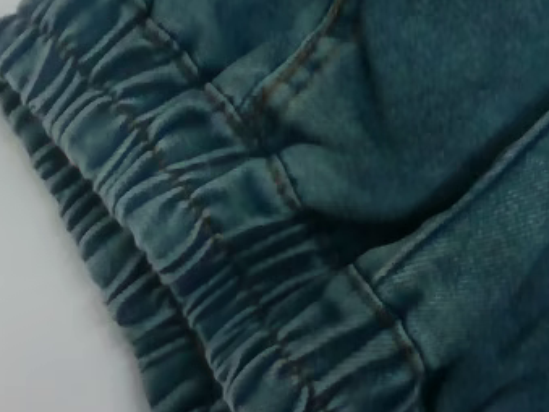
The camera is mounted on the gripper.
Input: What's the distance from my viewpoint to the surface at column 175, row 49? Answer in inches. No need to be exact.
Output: 10 inches
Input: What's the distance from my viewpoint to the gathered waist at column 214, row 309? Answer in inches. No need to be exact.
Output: 10 inches
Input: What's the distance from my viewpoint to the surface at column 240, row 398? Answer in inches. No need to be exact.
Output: 10 inches
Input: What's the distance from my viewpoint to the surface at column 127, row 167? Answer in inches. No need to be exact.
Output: 10 inches
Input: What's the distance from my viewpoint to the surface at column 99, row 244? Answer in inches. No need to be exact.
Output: 10 inches
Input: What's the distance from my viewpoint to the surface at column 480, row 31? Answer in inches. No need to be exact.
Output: 11 inches
